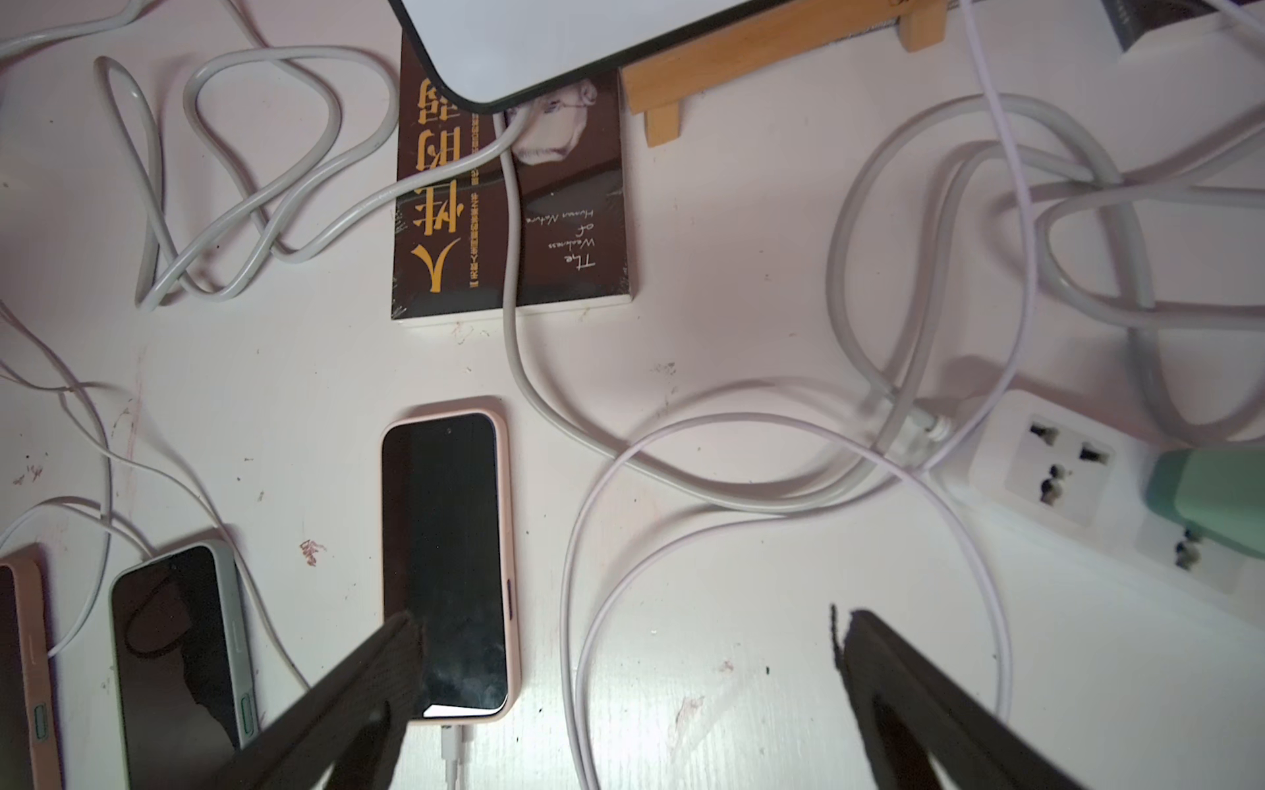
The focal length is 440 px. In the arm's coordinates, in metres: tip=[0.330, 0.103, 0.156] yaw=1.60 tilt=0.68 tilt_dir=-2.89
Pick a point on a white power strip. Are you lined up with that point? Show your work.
White power strip: pixel (1068, 465)
Going straight down, the gripper lands at: (670, 553)
Gap right in the picture ≈ 0.165 m
Gap up in the picture ≈ 0.039 m
Picture right, in the arm's axes = (cos(yaw), sin(yaw)) = (cos(1.60), sin(1.60)) = (-0.029, 1.000)
Picture up, in the arm's axes = (-sin(yaw), cos(yaw)) = (-1.000, -0.029)
Move = gap right · picture right + gap up · picture up = 0.165 · (-0.029, 1.000) + 0.039 · (-1.000, -0.029) = (-0.044, 0.164) m
New position = tip + move = (0.330, 0.103) + (-0.044, 0.164) = (0.286, 0.267) m
Distance to move = √((-0.044)² + 0.164²) = 0.170 m
Lined up (within 0.02 m)? 0.170 ≥ 0.02, so no
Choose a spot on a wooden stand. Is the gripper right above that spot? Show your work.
Wooden stand: pixel (753, 54)
Going straight down, the gripper lands at: (670, 553)
Gap right in the picture ≈ 0.045 m
Gap up in the picture ≈ 0.224 m
Picture right, in the arm's axes = (cos(yaw), sin(yaw)) = (cos(1.60), sin(1.60)) = (-0.029, 1.000)
Picture up, in the arm's axes = (-sin(yaw), cos(yaw)) = (-1.000, -0.029)
Move = gap right · picture right + gap up · picture up = 0.045 · (-0.029, 1.000) + 0.224 · (-1.000, -0.029) = (-0.225, 0.039) m
New position = tip + move = (0.330, 0.103) + (-0.225, 0.039) = (0.105, 0.142) m
Distance to move = √((-0.225)² + 0.039²) = 0.228 m
Lined up (within 0.02 m)? 0.228 ≥ 0.02, so no
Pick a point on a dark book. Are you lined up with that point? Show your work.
Dark book: pixel (445, 205)
Going straight down, the gripper lands at: (670, 553)
Gap right in the picture ≈ -0.138 m
Gap up in the picture ≈ 0.186 m
Picture right, in the arm's axes = (cos(yaw), sin(yaw)) = (cos(1.60), sin(1.60)) = (-0.029, 1.000)
Picture up, in the arm's axes = (-sin(yaw), cos(yaw)) = (-1.000, -0.029)
Move = gap right · picture right + gap up · picture up = -0.138 · (-0.029, 1.000) + 0.186 · (-1.000, -0.029) = (-0.182, -0.143) m
New position = tip + move = (0.330, 0.103) + (-0.182, -0.143) = (0.148, -0.040) m
Distance to move = √((-0.182)² + (-0.143)²) = 0.231 m
Lined up (within 0.02 m)? 0.231 ≥ 0.02, so no
